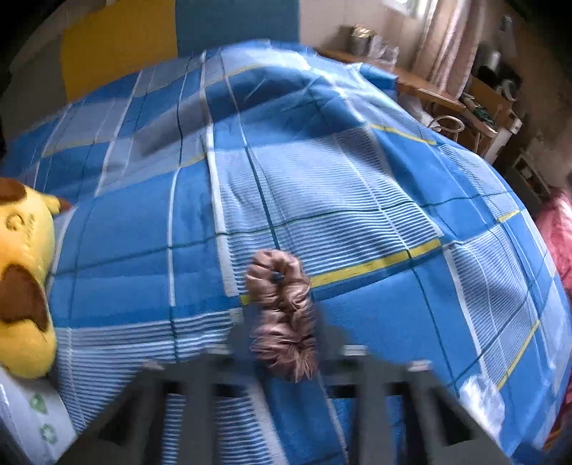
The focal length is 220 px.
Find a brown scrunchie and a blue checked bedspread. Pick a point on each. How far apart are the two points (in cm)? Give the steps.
Brown scrunchie: at (282, 311), depth ≈ 11.2 cm
Blue checked bedspread: at (375, 200), depth ≈ 17.6 cm
Difference across the image ≈ 11.0 cm
Depth difference = 17.6 − 11.2 = 6.4 cm
Total distance = √(difference across the image² + depth difference²) = √(11.0² + 6.4²) = 12.7 cm
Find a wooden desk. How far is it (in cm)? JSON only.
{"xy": [425, 89], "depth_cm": 48.3}
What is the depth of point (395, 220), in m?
0.166
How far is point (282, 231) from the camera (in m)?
0.154
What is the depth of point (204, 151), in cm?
20.0
